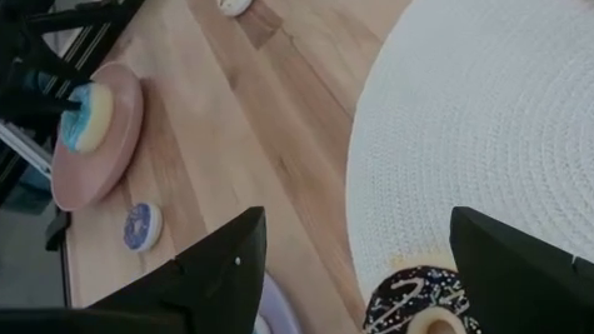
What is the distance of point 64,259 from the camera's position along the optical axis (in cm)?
53.5

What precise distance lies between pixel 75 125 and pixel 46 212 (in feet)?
0.609

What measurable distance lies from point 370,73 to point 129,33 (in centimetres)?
44.4

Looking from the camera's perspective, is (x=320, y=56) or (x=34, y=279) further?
(x=34, y=279)

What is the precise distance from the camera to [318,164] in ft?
0.998

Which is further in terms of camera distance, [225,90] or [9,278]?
[9,278]

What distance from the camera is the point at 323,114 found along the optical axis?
0.314 metres

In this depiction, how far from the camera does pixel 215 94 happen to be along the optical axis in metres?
0.416

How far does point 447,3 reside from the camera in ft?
0.872

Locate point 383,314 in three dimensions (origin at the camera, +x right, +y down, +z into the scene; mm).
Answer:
(45, 76, 209)

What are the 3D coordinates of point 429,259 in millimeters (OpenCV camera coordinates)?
(76, 53, 230)

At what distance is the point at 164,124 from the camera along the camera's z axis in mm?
464

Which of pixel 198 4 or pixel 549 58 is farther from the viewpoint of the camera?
pixel 198 4

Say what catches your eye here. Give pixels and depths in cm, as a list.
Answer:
- chocolate donut [427, 328]: 20.1 cm

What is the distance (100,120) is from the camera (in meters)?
0.489

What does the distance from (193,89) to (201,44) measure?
0.056 metres

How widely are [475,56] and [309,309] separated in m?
0.195

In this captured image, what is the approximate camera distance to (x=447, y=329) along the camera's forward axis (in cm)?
19.7
